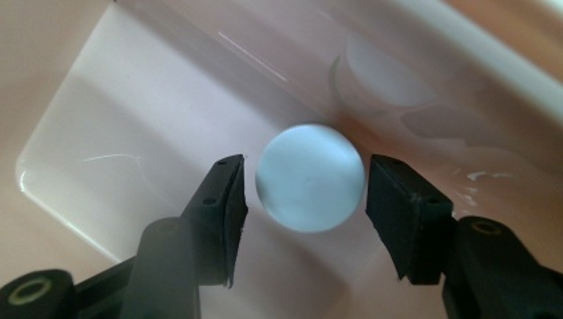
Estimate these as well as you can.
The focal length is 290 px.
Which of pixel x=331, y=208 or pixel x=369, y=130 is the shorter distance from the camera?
pixel x=331, y=208
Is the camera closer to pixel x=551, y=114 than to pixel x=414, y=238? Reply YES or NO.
NO
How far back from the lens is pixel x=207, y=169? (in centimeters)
16.3 centimeters
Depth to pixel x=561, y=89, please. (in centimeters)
14.6 centimeters
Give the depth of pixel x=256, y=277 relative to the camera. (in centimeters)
16.9 centimeters
